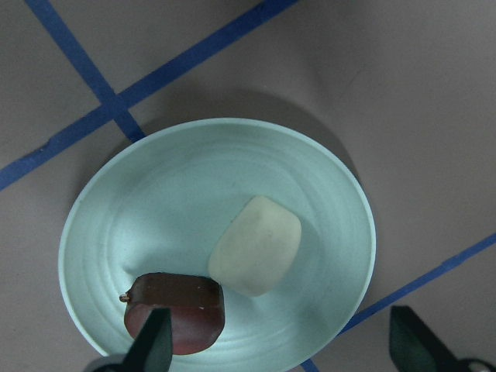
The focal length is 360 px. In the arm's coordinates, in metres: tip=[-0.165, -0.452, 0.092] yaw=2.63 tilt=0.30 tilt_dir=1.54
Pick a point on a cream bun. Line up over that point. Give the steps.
Cream bun: at (256, 246)
Where the gripper would land: (251, 232)
Gap right in the image ≈ 0.002 m
Gap up in the image ≈ -0.008 m
Image right, in the arm's axes = (cos(yaw), sin(yaw)) = (cos(2.63), sin(2.63)) = (-0.872, 0.490)
Image up, in the arm's axes = (-sin(yaw), cos(yaw)) = (-0.490, -0.872)
Move = gap right × image right + gap up × image up = 0.002 × (-0.872, 0.490) + (-0.008) × (-0.490, -0.872) = (0.002, 0.008) m
Target = tip + move = (-0.165, -0.452) + (0.002, 0.008) = (-0.163, -0.444) m
Length of the move = √(0.002² + 0.008²) = 0.008 m
Lined up before the move (within 0.02 m)? 0.008 < 0.02, so yes
